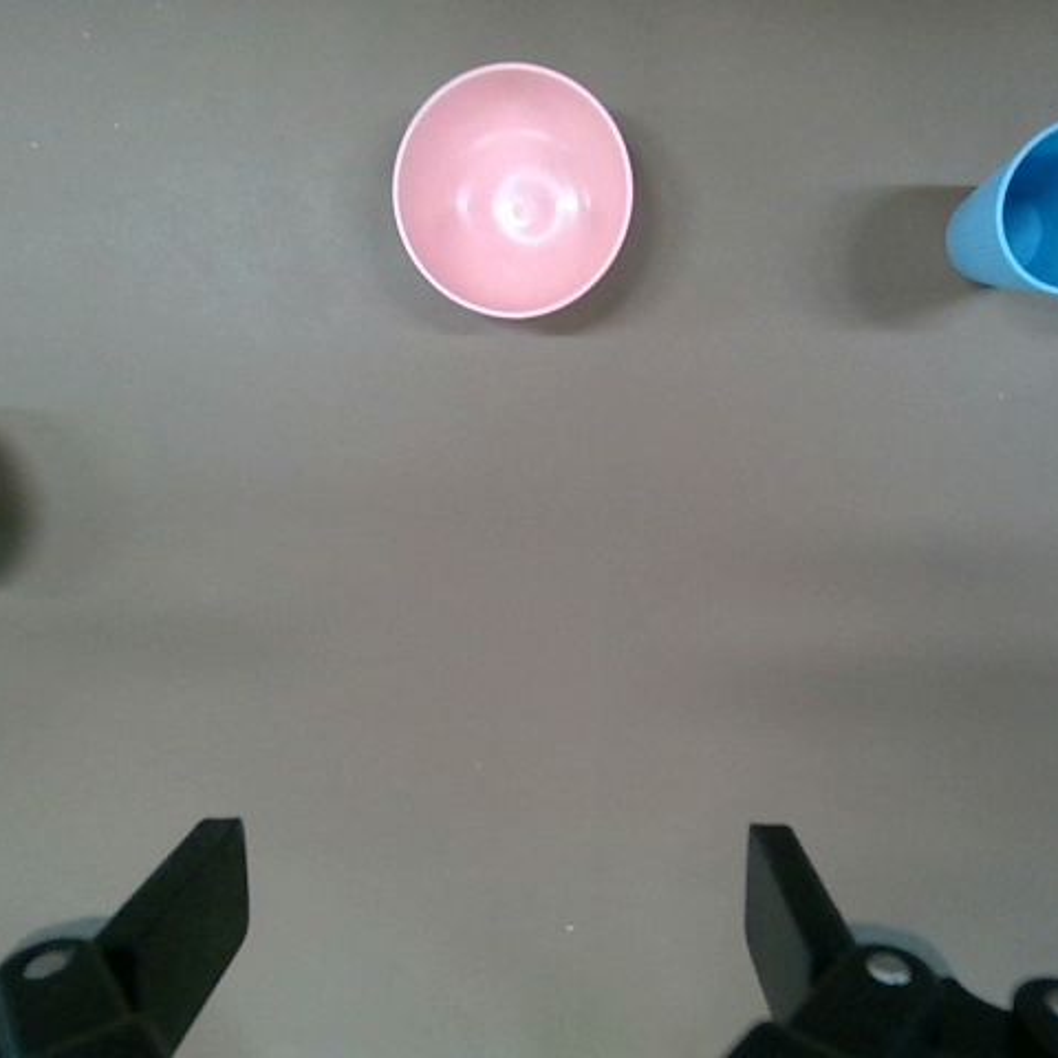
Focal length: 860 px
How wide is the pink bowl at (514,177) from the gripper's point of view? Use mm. 135 mm, roughly.
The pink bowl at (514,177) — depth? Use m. It's about 0.512 m away.
